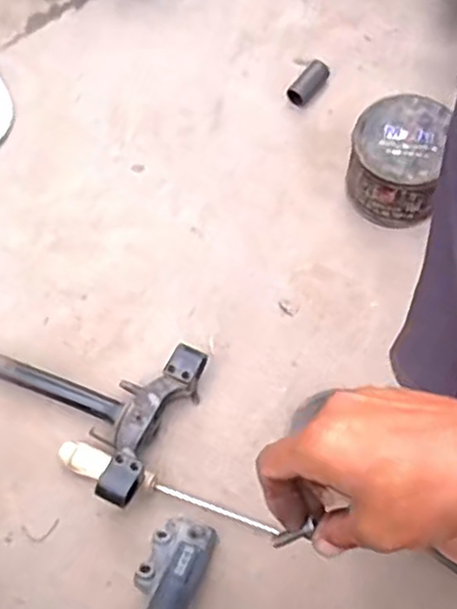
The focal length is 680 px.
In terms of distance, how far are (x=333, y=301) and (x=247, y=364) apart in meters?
0.128

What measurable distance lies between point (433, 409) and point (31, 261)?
615 millimetres

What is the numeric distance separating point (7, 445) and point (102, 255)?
0.245 metres

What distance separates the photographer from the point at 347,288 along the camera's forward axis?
2.642 feet

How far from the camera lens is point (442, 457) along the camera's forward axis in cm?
31.5

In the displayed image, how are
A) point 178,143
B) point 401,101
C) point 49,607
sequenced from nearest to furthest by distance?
point 49,607 < point 401,101 < point 178,143

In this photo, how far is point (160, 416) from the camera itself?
0.744 metres

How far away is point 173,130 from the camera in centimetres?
89.5

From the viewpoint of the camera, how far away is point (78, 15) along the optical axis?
98.3 cm

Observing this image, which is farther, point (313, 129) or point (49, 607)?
point (313, 129)

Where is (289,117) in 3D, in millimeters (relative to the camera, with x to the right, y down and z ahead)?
(81, -246, 897)

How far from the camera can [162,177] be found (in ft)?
2.857

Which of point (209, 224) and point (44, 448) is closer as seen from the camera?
point (44, 448)

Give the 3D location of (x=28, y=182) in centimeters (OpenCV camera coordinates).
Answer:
(-25.3, -15.6, 88.3)

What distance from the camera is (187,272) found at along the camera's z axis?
32.63 inches

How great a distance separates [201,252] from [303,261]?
12.6 centimetres

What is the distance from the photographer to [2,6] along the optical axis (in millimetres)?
1005

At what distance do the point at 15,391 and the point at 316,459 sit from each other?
0.505 metres

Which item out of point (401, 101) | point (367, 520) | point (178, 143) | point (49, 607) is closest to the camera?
point (367, 520)

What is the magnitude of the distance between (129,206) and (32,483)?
0.347 m

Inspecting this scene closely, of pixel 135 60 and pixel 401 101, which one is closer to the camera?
pixel 401 101

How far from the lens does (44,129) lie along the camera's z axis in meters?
0.912

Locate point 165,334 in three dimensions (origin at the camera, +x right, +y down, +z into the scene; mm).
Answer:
(-73, 35, 803)
